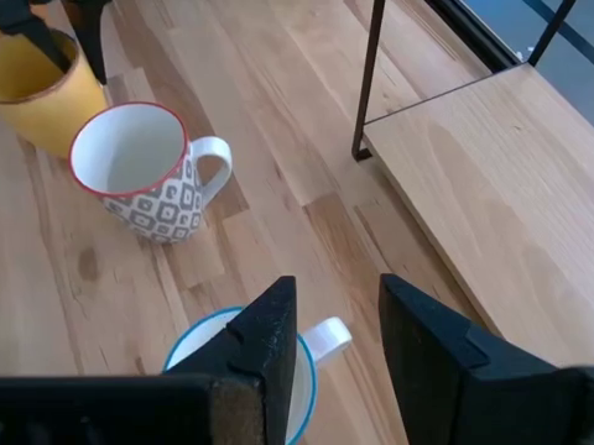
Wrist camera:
[request] Given 0.28 m, is point 63,286 nearer the camera than that? Return JSON.
[reply] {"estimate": false}
[request] Estimate depth: point 392,213. (Unit: meters) Return JSON.
[reply] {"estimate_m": 0.379}
[request] Is point 50,105 less than 0.6 m away from where the picture was taken? Return JSON.
[reply] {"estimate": true}
[request] Find which of point 260,350 and point 463,105 lies farther from the camera. Return JSON.
[reply] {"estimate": "point 463,105"}
[request] what is distance of point 186,308 to the camera
(Unit: meters) Return JSON.
[reply] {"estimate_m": 0.342}
[request] depth from camera for point 94,234
(Unit: meters) Return JSON.
[reply] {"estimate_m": 0.373}
[request] Point 260,350 and point 186,308: distance? (Unit: meters) Return JSON.
[reply] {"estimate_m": 0.295}
